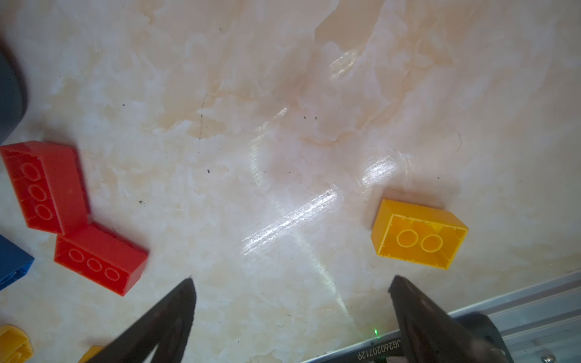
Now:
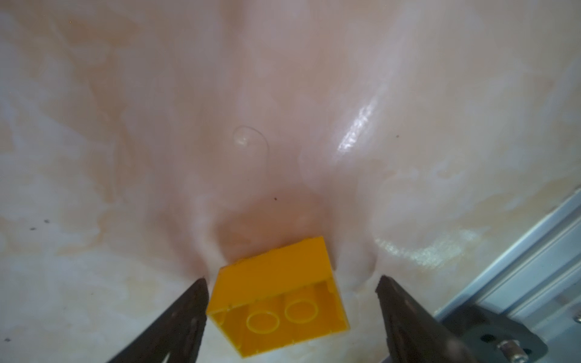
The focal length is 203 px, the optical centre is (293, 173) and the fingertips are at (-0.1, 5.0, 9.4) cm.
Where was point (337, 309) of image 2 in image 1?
[453, 251]
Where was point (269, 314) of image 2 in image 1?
[415, 235]
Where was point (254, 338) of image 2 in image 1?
[394, 245]
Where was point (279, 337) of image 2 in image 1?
[406, 253]
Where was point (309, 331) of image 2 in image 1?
[424, 258]
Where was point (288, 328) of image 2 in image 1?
[416, 250]
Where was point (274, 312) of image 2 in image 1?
[418, 235]
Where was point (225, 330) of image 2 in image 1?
[390, 230]
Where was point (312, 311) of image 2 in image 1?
[437, 246]
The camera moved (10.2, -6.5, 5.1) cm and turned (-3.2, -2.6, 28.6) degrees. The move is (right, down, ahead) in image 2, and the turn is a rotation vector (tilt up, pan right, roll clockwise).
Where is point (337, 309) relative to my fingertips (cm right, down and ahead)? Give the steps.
In image 1: (453, 251)
Lens distortion: small
Corrected for the turn = (453, 251) rotated by (3.2, 2.6, -28.6) degrees = (483, 151)
Disparity in y = 151 - 309 = -158 px
Pixels from centre = 151 - 173 = -22 px
Depth = (focal length · move down - pixels from centre · move ahead) / disparity = (203 · (-6.5) - (-22) · 5.1) / (-158) = (-1319.5 - (-112.2)) / (-158) = -1207.3 / (-158) = 7.6 cm
Right of the camera ≈ 1.7 cm
Down from the camera ≈ 4.8 cm
Offset = (right, down, depth) - fingertips = (1.7, 4.8, 7.6) - (-0.1, 5.0, 9.4) = (1.8, -0.2, -1.8) cm
If I closed now, would that point be between the fingertips? maybe
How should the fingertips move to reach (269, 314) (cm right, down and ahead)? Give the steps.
In image 1: (415, 235)
Lens distortion: small
Corrected for the turn = (415, 235) rotated by (3.2, 2.6, -28.6) degrees = (439, 156)
Disparity in x = 439 - 269 = 170 px
Pixels from centre = 439 - 293 = 146 px
Depth = (focal length · move right - pixels from centre · move ahead) / disparity = (203 · 10.2 - 146 · 5.1) / 170 = (2070.6 - 744.6) / 170 = 1326 / 170 = 7.8 cm
Right of the camera ≈ -0.9 cm
Down from the camera ≈ 5.1 cm
Offset = (right, down, depth) - fingertips = (-0.9, 5.1, 7.8) - (-0.1, 5.0, 9.4) = (-0.8, 0.1, -1.6) cm
If I closed now, would that point be between the fingertips? yes
